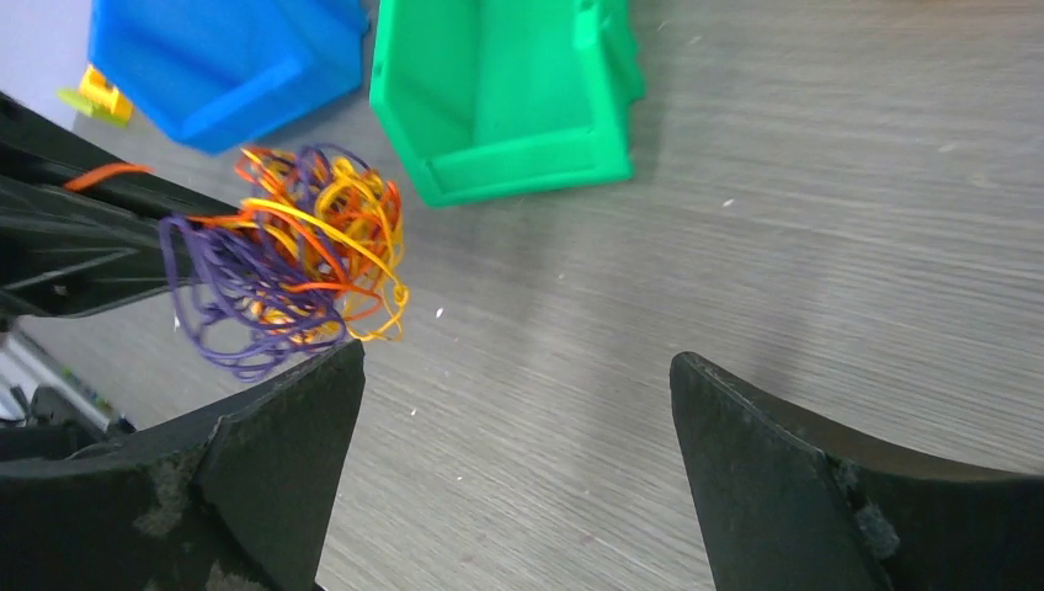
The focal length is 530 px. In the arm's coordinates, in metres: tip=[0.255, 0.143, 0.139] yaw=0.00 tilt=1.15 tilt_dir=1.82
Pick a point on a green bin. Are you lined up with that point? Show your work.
Green bin: pixel (509, 85)
Spot straight below the gripper: (643, 380)
Offset right in the picture: about -0.075 m
Offset up in the picture: about 0.180 m
Picture right, in the arm's axes = (cos(yaw), sin(yaw)) = (cos(0.00), sin(0.00)) = (1.000, 0.000)
Picture up, in the arm's axes = (-sin(yaw), cos(yaw)) = (0.000, 1.000)
Move = offset right * picture right + offset up * picture up = -0.075 * (1.000, 0.000) + 0.180 * (0.000, 1.000) = (-0.075, 0.180) m
New position = tip + move = (0.255, 0.143) + (-0.075, 0.180) = (0.180, 0.323) m
Distance to move = sqrt((-0.075)^2 + 0.180^2) = 0.195 m
Lined up (within 0.02 m)? 0.195 >= 0.02, so no
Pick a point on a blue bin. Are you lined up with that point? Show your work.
Blue bin: pixel (223, 67)
Spot straight below the gripper: (643, 380)
Offset right in the picture: about -0.328 m
Offset up in the picture: about 0.258 m
Picture right, in the arm's axes = (cos(yaw), sin(yaw)) = (cos(0.00), sin(0.00)) = (1.000, 0.000)
Picture up, in the arm's axes = (-sin(yaw), cos(yaw)) = (0.000, 1.000)
Move = offset right * picture right + offset up * picture up = -0.328 * (1.000, 0.000) + 0.258 * (0.000, 1.000) = (-0.328, 0.258) m
New position = tip + move = (0.255, 0.143) + (-0.328, 0.258) = (-0.073, 0.401) m
Distance to move = sqrt((-0.328)^2 + 0.258^2) = 0.417 m
Lined up (within 0.02 m)? 0.417 >= 0.02, so no
